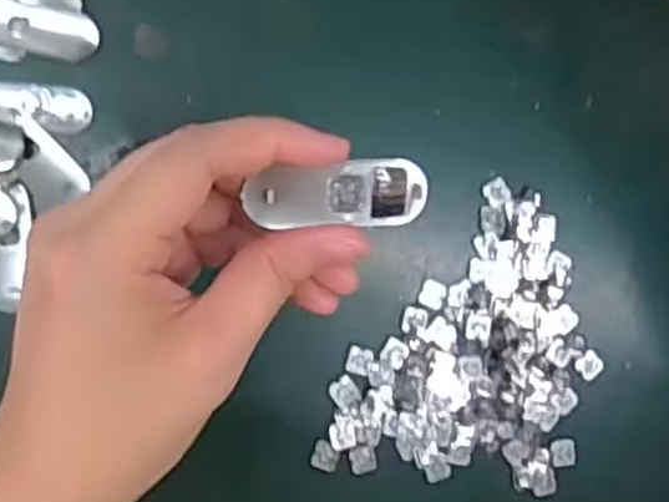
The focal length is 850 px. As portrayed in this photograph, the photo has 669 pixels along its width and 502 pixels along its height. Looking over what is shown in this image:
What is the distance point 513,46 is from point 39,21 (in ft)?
0.629

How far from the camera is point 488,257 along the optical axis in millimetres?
354

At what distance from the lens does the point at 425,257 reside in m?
0.354

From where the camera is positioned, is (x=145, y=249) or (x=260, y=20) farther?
(x=260, y=20)

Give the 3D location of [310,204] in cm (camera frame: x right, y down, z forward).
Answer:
(-0.7, -1.3, 23.9)

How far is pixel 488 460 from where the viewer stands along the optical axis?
1.170 feet

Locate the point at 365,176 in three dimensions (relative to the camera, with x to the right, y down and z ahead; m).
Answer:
(0.009, -0.021, 0.239)

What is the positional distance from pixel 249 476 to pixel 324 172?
15.9 cm

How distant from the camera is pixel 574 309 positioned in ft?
1.182

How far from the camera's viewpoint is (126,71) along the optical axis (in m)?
0.335

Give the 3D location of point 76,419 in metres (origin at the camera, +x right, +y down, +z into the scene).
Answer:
(-0.066, 0.043, 0.223)

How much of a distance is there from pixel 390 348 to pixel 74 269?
17.0cm

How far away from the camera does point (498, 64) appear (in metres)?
0.354

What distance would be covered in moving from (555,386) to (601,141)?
0.105 m

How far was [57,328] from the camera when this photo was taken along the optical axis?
21.6 centimetres

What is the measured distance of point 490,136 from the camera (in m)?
0.354

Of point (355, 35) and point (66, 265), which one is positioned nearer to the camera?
point (66, 265)

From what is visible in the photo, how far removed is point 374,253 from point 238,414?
0.084 m

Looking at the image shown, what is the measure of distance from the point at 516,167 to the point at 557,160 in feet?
0.061

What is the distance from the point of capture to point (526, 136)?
0.356 m
